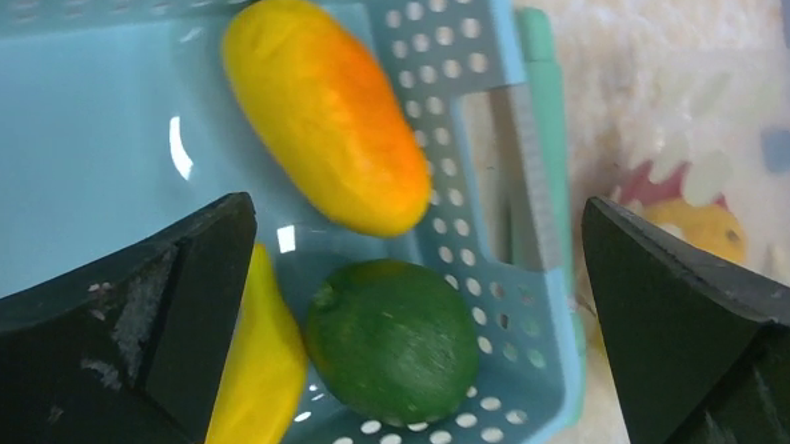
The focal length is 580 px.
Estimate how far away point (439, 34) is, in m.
0.250
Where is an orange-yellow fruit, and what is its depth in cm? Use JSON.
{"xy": [324, 115], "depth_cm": 21.9}
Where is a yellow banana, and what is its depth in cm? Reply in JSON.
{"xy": [254, 371], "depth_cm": 21.8}
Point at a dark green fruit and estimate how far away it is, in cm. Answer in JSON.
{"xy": [392, 340], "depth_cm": 21.6}
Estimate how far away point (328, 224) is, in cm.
27.2
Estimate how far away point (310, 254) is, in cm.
26.5
